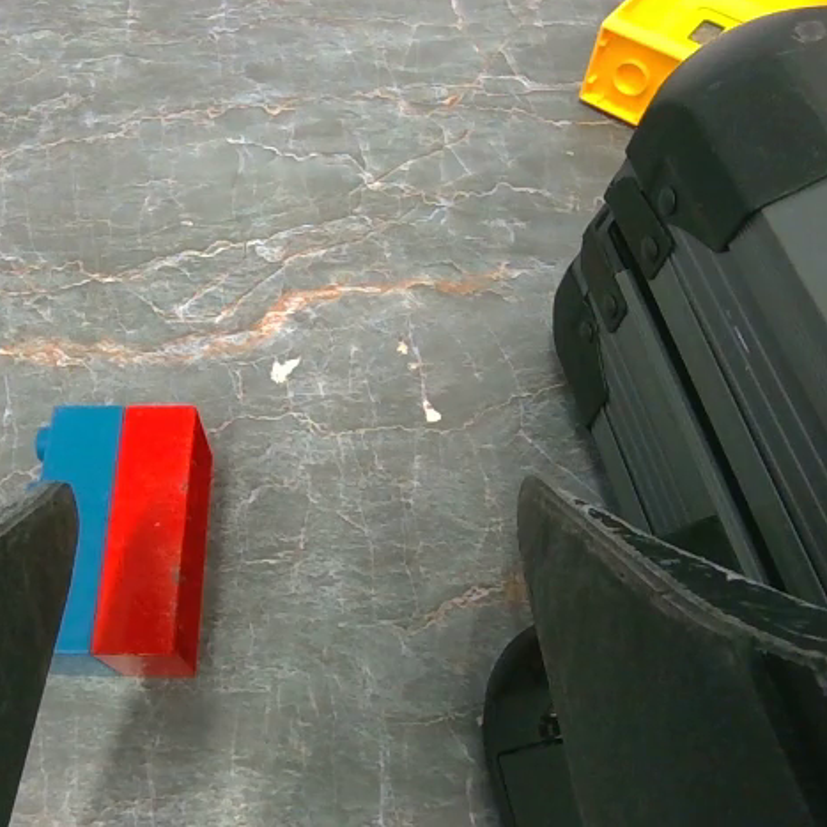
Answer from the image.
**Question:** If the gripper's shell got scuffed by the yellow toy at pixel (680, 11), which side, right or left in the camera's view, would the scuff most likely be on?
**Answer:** Right

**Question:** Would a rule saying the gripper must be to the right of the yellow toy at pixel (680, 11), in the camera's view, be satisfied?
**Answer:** No

